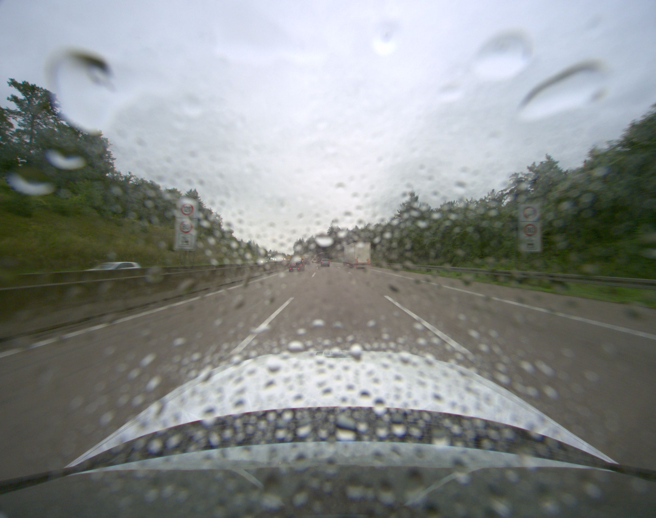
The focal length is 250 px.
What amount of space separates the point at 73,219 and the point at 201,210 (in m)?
42.0

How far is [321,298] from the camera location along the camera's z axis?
987cm

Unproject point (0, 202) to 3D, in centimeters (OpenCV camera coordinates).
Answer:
(-4082, -672, 3013)

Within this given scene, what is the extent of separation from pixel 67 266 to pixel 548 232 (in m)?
46.3

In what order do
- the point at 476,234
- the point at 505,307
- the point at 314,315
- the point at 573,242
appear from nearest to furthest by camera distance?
the point at 314,315 → the point at 505,307 → the point at 573,242 → the point at 476,234

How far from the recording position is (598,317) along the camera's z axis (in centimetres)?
602

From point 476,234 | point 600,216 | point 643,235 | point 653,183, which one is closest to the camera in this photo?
point 653,183

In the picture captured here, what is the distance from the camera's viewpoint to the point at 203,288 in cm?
1313

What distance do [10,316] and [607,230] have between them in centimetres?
2422

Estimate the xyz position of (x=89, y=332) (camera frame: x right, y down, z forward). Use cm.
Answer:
(-552, 167, 558)

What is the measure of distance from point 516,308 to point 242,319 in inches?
307

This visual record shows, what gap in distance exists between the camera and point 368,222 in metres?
36.3

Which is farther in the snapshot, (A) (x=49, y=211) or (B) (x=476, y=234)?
(A) (x=49, y=211)

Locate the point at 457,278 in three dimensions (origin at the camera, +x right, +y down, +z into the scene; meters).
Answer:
(9.00, 1.50, 17.61)

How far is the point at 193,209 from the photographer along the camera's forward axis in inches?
552

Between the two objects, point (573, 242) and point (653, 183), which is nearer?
point (653, 183)

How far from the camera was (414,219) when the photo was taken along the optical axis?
5475 cm

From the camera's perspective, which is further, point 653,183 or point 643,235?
point 643,235

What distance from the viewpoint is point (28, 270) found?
24028mm

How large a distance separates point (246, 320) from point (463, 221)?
29671 mm

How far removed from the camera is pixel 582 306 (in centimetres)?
731

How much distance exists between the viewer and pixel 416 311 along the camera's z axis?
6.98m

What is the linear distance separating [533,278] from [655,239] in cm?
461
